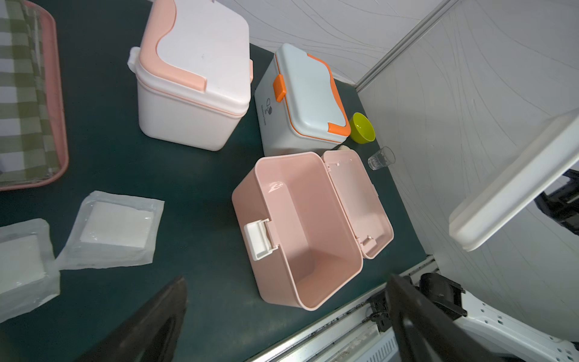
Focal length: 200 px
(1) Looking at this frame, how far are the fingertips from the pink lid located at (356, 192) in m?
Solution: approx. 0.408 meters
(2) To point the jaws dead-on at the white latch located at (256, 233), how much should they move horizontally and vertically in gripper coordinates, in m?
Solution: 0.040 meters to the left, 0.100 meters down
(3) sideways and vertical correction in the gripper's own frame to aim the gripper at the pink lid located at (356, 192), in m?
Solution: 0.164 meters to the right, 0.156 meters down
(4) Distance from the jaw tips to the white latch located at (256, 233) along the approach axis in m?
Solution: approx. 0.150 meters
